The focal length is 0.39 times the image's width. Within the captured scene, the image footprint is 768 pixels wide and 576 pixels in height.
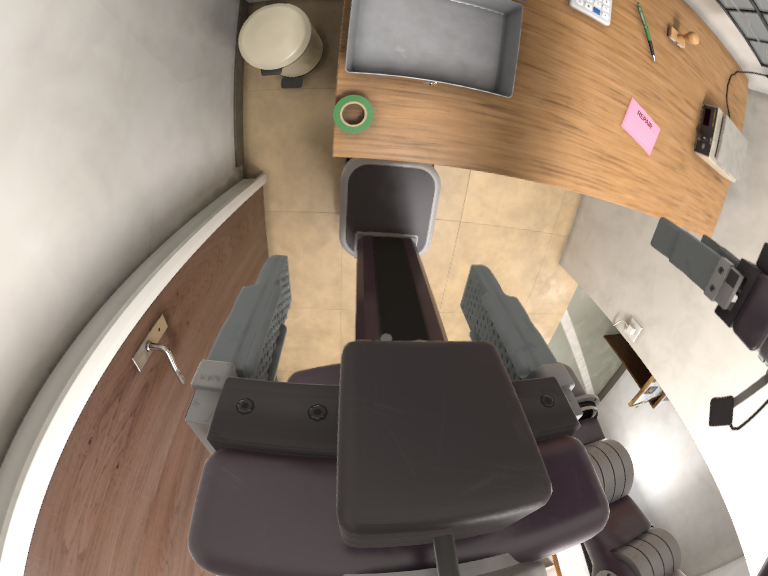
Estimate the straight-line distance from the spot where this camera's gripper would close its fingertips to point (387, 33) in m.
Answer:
0.425

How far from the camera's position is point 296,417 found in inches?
2.47

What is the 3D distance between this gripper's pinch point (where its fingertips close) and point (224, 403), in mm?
107

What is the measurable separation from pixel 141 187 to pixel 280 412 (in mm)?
826

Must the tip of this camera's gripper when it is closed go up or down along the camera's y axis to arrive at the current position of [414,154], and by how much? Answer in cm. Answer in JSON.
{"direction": "up", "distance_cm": 21.8}

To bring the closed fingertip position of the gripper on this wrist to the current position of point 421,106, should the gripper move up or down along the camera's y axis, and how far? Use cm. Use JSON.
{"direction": "up", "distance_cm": 28.6}

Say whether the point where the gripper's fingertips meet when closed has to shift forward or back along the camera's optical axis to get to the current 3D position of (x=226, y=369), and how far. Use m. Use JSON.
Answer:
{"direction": "back", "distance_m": 0.078}

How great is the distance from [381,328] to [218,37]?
3.893 ft

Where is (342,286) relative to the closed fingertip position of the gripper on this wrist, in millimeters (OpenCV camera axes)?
(-231, -5, 1520)

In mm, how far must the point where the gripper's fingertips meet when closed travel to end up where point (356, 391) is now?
114

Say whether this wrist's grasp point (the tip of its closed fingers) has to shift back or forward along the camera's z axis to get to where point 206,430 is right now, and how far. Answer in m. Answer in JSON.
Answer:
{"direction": "back", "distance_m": 0.091}

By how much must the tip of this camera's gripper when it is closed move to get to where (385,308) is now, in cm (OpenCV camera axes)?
(0.6, 6.0, 67.6)

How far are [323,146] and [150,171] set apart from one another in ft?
2.665

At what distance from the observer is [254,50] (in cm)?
68.9

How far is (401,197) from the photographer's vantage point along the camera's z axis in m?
1.162

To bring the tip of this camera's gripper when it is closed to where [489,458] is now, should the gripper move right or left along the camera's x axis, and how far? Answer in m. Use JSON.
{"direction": "right", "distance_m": 0.017}

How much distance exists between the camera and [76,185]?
1.111ft

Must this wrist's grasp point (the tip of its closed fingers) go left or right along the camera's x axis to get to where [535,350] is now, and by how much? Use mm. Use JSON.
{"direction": "right", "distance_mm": 59}

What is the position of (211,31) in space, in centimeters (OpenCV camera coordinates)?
(-60.2, -89.5, 65.2)

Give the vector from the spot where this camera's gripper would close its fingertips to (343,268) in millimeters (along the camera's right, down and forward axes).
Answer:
(-216, -102, 1455)
